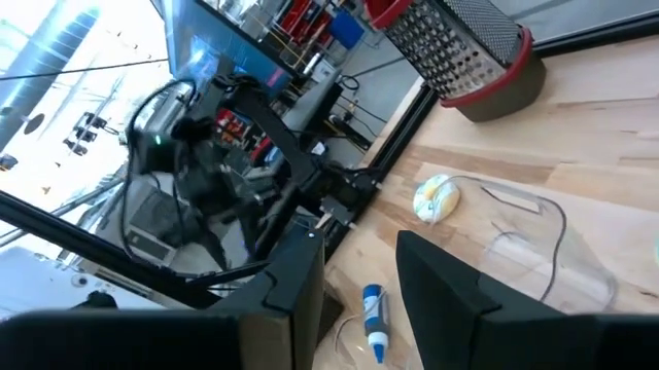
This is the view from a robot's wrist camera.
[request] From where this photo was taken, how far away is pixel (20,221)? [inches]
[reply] 22.3 inches
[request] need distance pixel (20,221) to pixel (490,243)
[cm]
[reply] 75.6 centimeters
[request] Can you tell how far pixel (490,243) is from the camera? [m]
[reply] 0.434 meters
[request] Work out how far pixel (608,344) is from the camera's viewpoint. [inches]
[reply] 1.4 inches
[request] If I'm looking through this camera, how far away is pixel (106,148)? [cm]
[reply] 392.5 centimeters
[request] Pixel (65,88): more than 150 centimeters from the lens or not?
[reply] Yes
